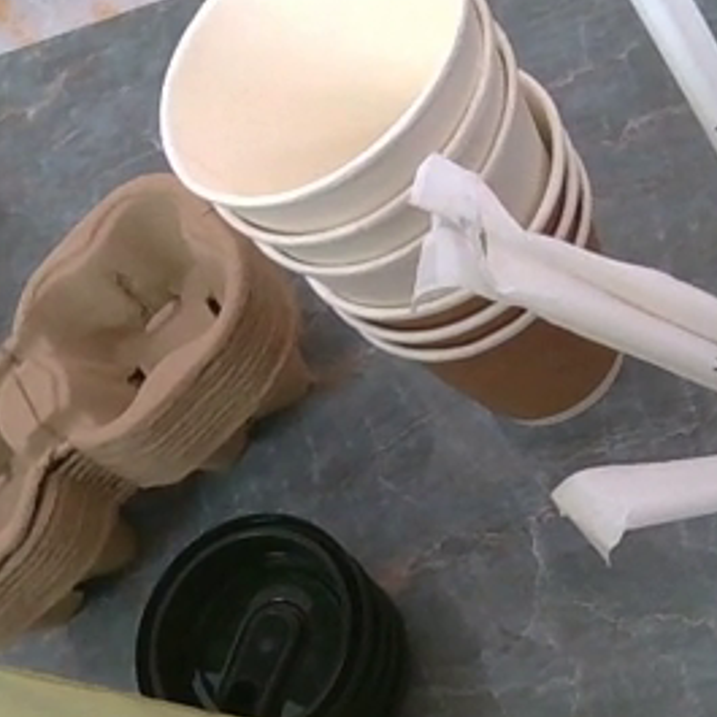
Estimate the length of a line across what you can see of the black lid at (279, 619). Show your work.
True size ≈ 9.4 cm
Edges: (152, 594), (401, 644)
Size in the image = sqrt((401 - 152)^2 + (644 - 594)^2) = 254 px
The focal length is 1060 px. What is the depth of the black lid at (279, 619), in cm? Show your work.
Depth = focal length * true size / size in the image = 1060 * 9.4 / 254 = 39.2 cm
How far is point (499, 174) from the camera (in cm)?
27.6
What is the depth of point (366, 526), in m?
0.429
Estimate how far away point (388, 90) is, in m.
0.271
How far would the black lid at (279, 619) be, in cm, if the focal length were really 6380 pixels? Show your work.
Depth = focal length * true size / size in the image = 6380 * 9.4 / 254 = 236.1 cm
